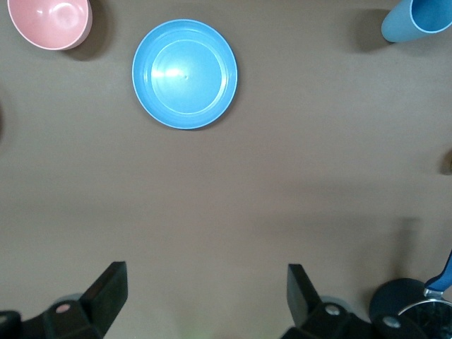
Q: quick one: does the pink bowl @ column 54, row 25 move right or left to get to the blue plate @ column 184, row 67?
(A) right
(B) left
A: (A)
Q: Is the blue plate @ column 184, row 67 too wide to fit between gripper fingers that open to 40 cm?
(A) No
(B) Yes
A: (A)
